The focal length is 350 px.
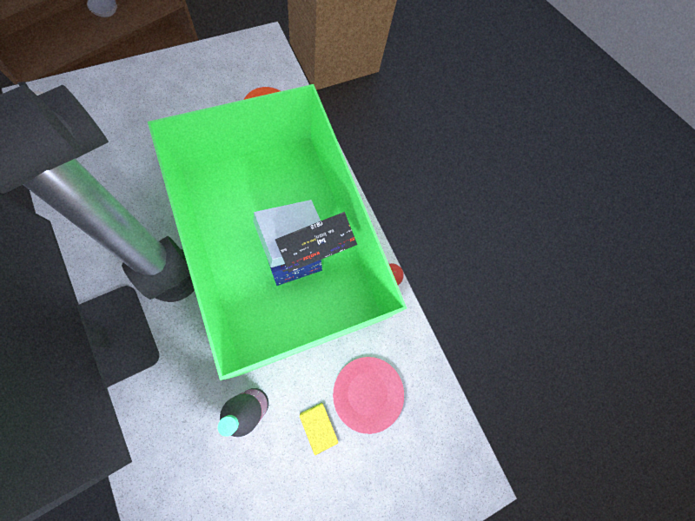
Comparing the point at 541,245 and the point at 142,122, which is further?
the point at 541,245

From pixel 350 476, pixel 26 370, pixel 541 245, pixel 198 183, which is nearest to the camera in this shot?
pixel 26 370

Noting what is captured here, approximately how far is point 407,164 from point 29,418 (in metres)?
1.889

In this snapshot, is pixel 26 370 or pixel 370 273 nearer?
pixel 26 370

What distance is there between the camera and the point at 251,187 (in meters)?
1.018

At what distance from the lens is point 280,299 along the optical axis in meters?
0.940

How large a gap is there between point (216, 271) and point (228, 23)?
1952 millimetres

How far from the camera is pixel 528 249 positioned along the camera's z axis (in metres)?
1.964

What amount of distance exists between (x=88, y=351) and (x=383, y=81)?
208.1 centimetres

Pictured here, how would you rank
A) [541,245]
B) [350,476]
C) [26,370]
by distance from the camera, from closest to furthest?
1. [26,370]
2. [350,476]
3. [541,245]

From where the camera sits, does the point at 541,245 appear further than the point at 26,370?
Yes

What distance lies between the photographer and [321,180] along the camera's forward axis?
104.9cm

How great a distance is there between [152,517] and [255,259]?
63.2cm

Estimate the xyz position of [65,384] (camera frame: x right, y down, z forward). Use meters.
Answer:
(-0.501, 0.220, 0.623)

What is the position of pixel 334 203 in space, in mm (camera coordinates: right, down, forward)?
(-40, -168, 1033)

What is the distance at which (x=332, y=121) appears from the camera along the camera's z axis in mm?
2047

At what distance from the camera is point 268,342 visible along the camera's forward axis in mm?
906

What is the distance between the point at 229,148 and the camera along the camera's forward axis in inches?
38.87

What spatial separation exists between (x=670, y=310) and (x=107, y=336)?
263.9 cm

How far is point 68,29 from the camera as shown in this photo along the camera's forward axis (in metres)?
1.685

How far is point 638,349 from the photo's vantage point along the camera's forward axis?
1.876 m

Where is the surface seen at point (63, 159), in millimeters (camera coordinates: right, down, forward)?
(-420, -150, 519)

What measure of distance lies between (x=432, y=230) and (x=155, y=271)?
1.466 m
